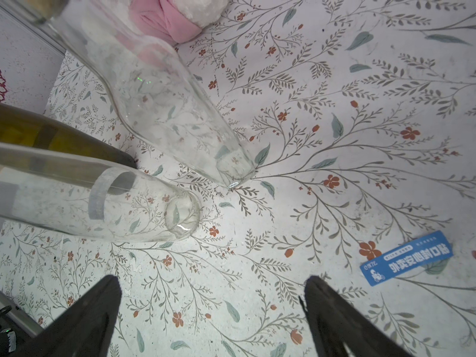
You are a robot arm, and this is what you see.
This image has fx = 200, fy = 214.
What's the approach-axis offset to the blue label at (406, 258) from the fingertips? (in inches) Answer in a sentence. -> The approach depth from the fingertips to the blue label at (406, 258) is about 3.2 inches.
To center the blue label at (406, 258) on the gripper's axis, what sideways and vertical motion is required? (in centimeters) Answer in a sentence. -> The sideways and vertical offset from the gripper's axis to the blue label at (406, 258) is 19.1 centimeters to the right and 7.0 centimeters down.
